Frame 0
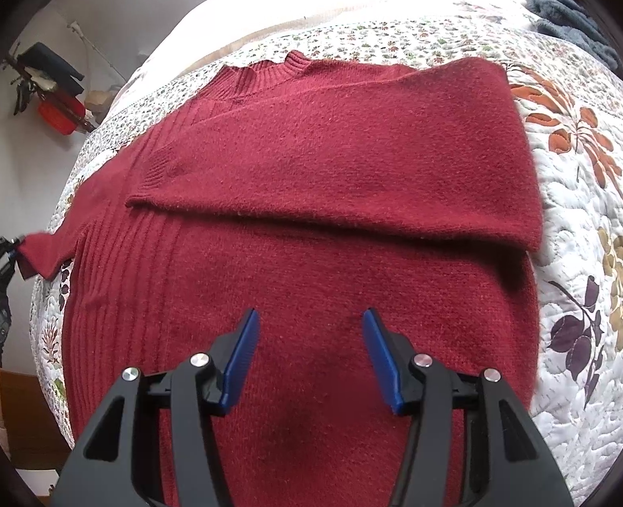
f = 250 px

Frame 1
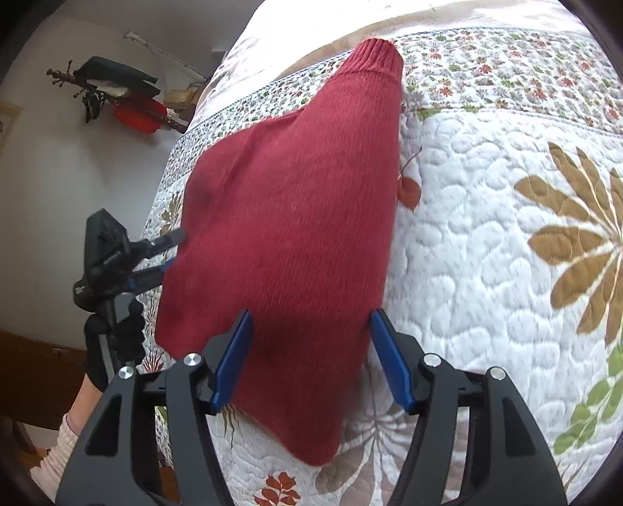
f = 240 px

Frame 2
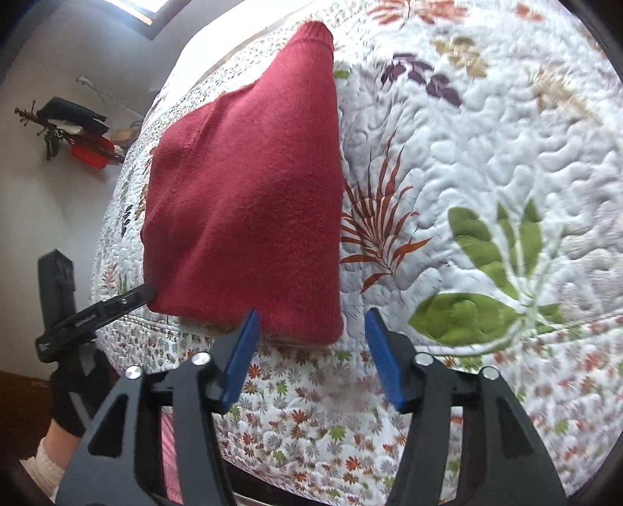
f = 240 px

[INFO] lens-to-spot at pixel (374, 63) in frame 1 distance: 5.6 inches
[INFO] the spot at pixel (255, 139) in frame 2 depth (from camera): 6.5 inches
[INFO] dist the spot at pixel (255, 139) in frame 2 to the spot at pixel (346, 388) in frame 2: 7.9 inches
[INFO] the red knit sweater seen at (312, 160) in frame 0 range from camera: 6.3 inches
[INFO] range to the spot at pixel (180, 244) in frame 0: 6.7 inches
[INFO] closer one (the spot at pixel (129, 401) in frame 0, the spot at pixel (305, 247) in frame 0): the spot at pixel (129, 401) in frame 0
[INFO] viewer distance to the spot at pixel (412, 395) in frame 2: 2.4 inches
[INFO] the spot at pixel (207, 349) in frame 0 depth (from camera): 5.6 inches
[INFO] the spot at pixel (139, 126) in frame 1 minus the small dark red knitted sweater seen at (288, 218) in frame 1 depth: 47.0 inches
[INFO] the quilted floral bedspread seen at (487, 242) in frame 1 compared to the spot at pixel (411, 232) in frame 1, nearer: the quilted floral bedspread seen at (487, 242) in frame 1
